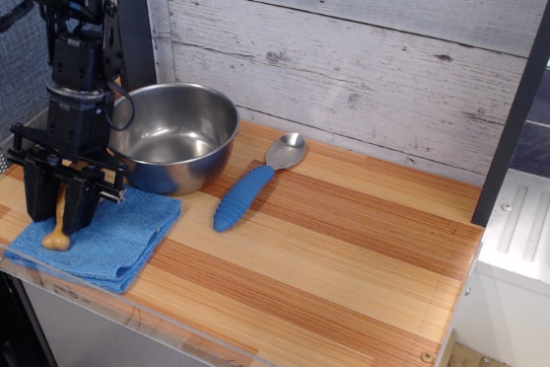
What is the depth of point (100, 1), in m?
0.391
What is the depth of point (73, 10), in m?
0.383
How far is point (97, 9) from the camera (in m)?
0.390
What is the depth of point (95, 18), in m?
0.394
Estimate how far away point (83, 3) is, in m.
0.375
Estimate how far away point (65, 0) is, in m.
0.361
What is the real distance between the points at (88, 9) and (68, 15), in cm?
3.2
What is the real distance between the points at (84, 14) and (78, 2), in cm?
1.9
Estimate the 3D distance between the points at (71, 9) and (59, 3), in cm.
1.0
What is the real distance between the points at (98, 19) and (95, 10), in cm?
1.1
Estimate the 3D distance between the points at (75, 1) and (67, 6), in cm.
1.1
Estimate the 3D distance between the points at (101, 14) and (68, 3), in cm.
3.7
